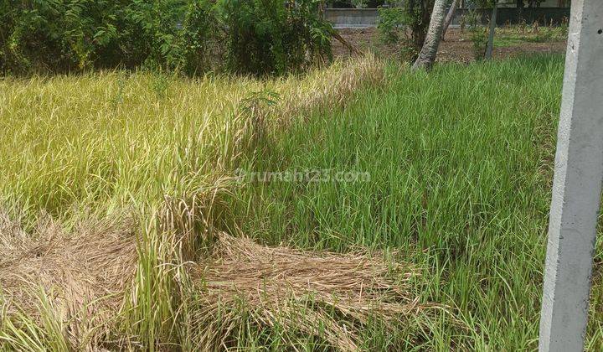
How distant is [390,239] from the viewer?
2285mm

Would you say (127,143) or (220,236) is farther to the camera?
(127,143)

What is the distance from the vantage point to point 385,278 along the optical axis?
6.71 feet

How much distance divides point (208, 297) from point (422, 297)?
30.3 inches

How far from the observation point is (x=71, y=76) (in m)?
6.34

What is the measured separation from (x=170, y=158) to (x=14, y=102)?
287 centimetres

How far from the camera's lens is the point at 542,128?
3713mm

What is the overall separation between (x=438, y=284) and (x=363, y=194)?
0.70m

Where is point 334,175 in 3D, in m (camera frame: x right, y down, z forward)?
(0.17, 0.00, 2.80)

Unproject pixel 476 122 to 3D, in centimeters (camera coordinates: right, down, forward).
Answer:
(115, -35, 354)

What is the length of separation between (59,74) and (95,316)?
5.72 meters

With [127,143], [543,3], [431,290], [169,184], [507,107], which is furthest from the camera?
[543,3]

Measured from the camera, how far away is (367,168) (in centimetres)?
277

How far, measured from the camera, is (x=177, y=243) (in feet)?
6.59

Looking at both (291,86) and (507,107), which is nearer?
(507,107)

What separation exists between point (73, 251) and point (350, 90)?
3.03 metres

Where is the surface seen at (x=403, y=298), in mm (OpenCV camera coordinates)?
(368, 444, 1959)

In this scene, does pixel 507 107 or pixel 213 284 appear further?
pixel 507 107

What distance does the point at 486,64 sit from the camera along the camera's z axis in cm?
631

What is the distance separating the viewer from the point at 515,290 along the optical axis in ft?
6.23

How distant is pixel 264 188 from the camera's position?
281 cm

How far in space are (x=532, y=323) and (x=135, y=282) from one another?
131cm

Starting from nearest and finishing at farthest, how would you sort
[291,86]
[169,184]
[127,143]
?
[169,184], [127,143], [291,86]
